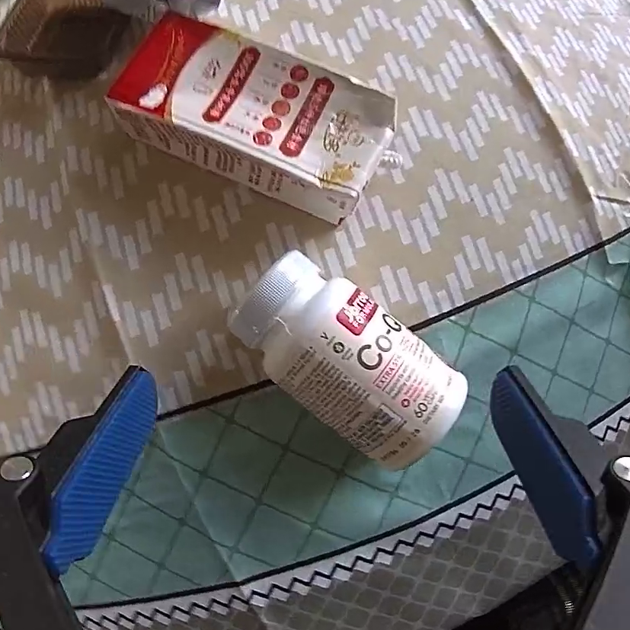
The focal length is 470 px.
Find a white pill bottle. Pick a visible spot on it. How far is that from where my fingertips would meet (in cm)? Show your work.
Where the fingertips would meet: pixel (321, 372), depth ≈ 13.1 cm
White pill bottle: pixel (333, 347), depth ≈ 14.9 cm
Ahead = object depth - fingertip depth = 14.9 - 13.1 = 1.8 cm
Right of the fingertips ≈ 0.4 cm
Down from the fingertips ≈ -0.3 cm
Straight-line distance = √(ahead² + right² + down²) = √(1.8² + 0.4² + (-0.3)²) = 1.9 cm
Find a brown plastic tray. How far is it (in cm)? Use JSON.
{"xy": [58, 30], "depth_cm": 21.5}
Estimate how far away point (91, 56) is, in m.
0.190
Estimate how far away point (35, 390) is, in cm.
17.7
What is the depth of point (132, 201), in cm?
20.0
